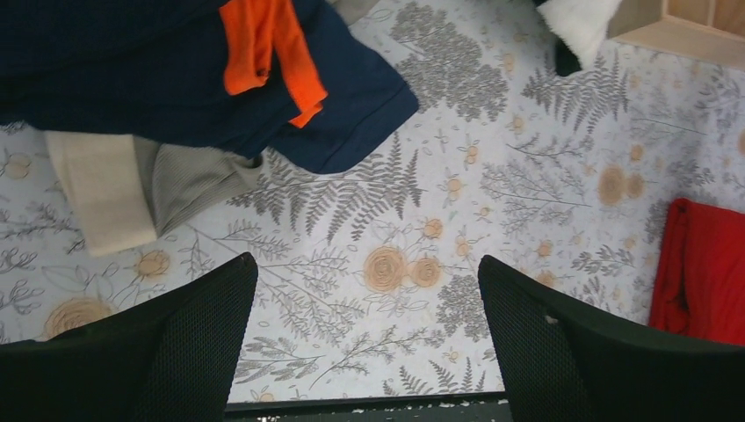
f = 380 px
Pushing it toward the image centre, which direction does the dark blue cloth at (148, 92) go: right or left?
right

If a grasp were aimed at the exact centre of this view, on which side of the floral cloth at (534, 170) would the gripper close, left or right?
left

